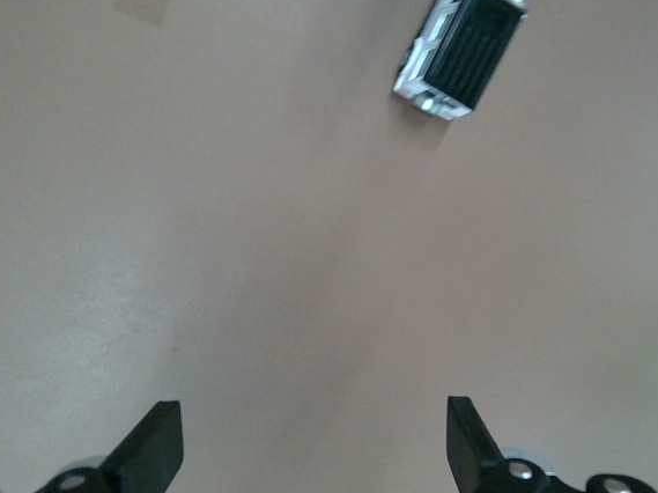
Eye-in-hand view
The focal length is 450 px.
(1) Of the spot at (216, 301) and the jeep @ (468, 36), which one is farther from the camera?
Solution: The spot at (216, 301).
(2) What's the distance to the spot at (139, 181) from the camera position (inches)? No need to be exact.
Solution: 13 in.
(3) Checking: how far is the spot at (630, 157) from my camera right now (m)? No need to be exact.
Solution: 0.37 m.
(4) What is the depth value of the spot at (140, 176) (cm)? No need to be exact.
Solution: 32 cm.
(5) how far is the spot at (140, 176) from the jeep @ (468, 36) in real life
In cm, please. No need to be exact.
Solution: 24 cm.
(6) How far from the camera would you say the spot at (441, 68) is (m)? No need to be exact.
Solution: 0.28 m.
